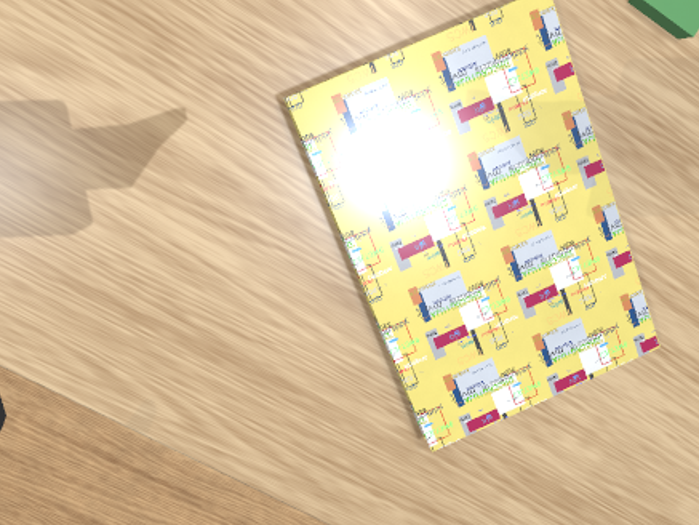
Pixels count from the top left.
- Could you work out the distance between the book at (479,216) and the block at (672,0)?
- approx. 17.8 centimetres
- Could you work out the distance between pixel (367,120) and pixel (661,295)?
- approx. 24.7 centimetres
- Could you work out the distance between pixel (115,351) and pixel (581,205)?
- approx. 30.8 centimetres
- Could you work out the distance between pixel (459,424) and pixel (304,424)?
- approx. 10.2 centimetres
